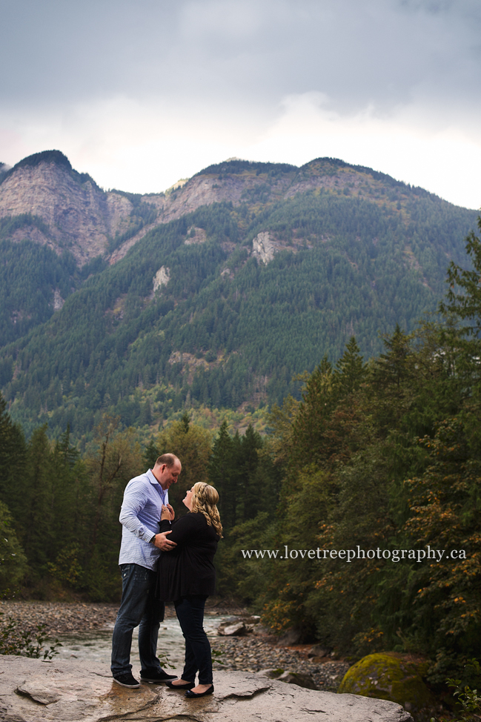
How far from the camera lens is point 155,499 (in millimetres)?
7332

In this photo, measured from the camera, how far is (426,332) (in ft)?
98.8

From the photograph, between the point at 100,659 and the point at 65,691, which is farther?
the point at 100,659

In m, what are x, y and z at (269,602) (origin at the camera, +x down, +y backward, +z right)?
(15.18, -34.81, 1.82)

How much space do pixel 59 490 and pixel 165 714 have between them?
50.6 m

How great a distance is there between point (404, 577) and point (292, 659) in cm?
1243

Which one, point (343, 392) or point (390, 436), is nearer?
point (390, 436)

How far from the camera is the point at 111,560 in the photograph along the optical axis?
52.5m

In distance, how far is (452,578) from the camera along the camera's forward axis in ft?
44.5

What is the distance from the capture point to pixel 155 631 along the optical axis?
7438 millimetres

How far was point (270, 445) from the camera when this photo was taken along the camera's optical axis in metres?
64.2

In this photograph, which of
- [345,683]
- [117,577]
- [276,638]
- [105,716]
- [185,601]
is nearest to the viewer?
[105,716]

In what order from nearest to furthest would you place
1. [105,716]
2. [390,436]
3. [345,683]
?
[105,716]
[345,683]
[390,436]

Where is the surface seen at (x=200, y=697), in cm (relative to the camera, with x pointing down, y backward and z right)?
(403, -661, -48)

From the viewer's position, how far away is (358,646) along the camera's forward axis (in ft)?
72.9

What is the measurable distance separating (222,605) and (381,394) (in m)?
35.4

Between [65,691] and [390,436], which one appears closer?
[65,691]

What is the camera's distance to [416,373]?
93.3 feet

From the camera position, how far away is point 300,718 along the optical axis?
6191 millimetres

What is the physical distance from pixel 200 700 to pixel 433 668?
958 cm

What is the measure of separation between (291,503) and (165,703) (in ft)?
92.3

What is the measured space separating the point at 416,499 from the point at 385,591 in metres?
3.73

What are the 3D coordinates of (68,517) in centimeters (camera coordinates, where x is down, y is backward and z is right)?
(1488, -5250, -1632)
